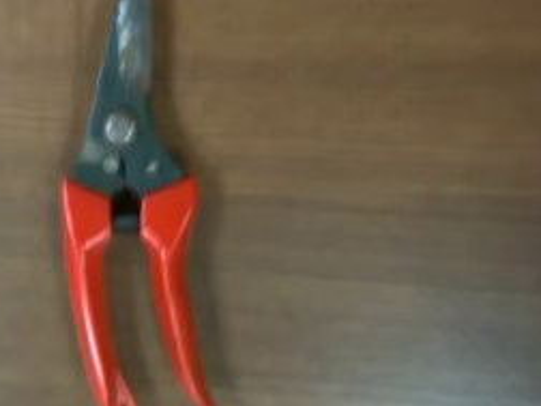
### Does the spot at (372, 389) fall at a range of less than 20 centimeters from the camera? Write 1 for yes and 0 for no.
0

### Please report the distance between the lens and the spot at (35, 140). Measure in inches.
10.0 inches

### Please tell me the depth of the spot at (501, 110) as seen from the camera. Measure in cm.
27.8 centimeters

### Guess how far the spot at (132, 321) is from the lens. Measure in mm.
273 millimeters

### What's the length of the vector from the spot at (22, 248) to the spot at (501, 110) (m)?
0.187 meters

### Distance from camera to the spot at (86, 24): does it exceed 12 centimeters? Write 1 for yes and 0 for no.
1

